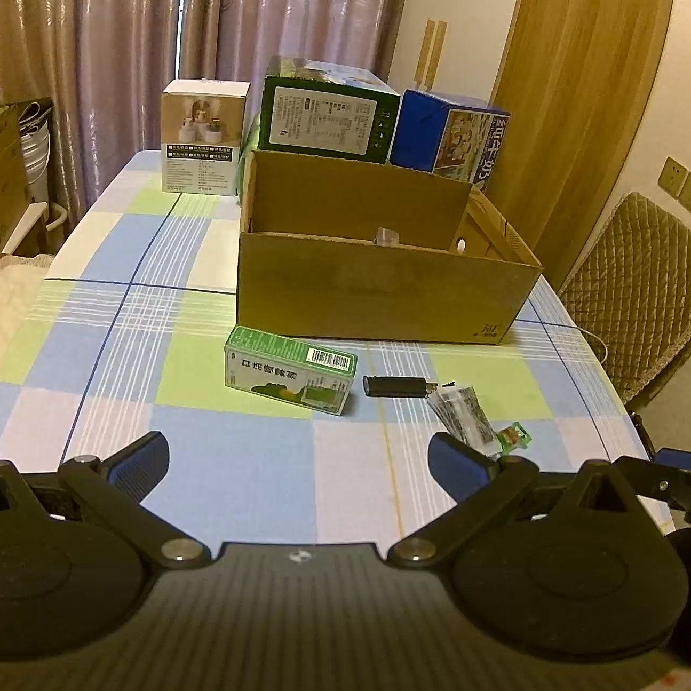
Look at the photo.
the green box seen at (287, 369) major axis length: 0.11 m.
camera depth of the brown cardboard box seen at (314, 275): 0.37 m.
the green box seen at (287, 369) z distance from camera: 0.34 m.
